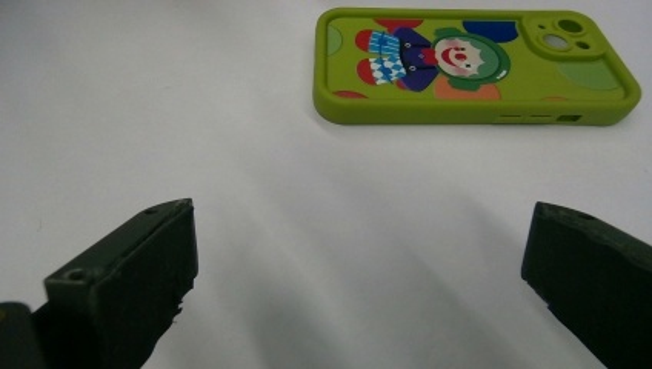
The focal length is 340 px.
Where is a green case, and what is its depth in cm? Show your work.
Pixel: (426, 66)
Edge pixels: (316, 66), (623, 66)
Size in the image = 623 - 316 = 307 px
Real size ≈ 15.0 cm
Distance from the camera = focal length · real size / size in the image = 340 · 15.0 / 307 = 16.6 cm
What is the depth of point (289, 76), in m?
0.177
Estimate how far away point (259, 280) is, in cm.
12.1
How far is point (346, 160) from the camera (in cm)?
14.8
